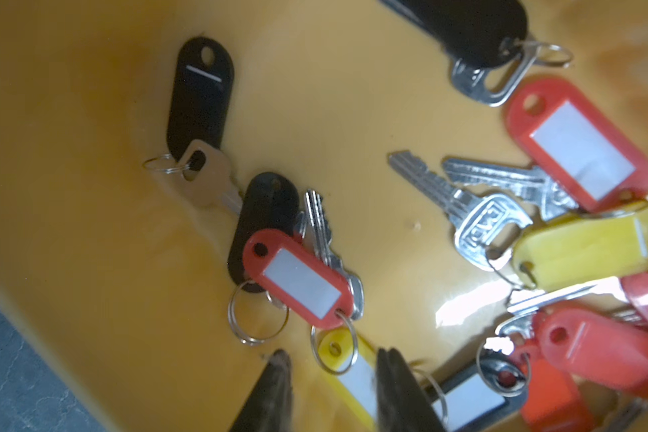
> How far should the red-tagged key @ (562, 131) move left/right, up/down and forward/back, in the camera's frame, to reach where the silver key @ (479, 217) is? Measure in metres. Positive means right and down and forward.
-0.020, 0.027, 0.014
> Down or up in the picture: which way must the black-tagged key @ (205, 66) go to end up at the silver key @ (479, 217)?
down
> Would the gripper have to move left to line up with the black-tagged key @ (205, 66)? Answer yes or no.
Yes.
